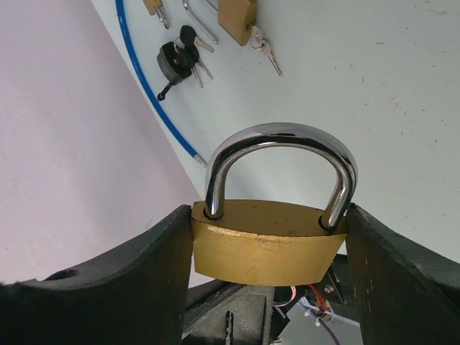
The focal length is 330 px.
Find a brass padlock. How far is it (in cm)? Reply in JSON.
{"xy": [266, 243], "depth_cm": 13.0}
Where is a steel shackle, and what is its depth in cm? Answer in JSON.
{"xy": [278, 134], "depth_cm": 10.8}
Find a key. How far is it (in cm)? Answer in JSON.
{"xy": [189, 38], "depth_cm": 46.6}
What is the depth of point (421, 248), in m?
0.10
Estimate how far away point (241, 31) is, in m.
0.37
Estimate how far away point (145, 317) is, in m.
0.09
